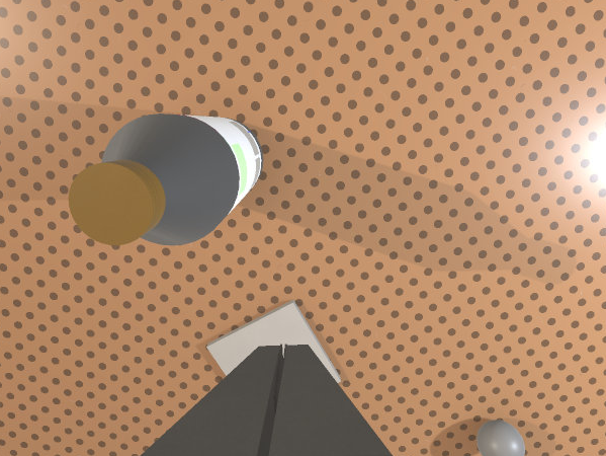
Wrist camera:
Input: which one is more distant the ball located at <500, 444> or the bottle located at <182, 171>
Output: The farther one is the ball.
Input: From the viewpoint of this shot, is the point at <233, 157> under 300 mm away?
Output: yes
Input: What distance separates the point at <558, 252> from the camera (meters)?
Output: About 0.344 m from the camera.
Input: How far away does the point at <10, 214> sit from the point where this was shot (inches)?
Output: Its depth is about 13.6 in.
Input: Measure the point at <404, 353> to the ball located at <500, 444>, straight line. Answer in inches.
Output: That's roughly 4.3 in.
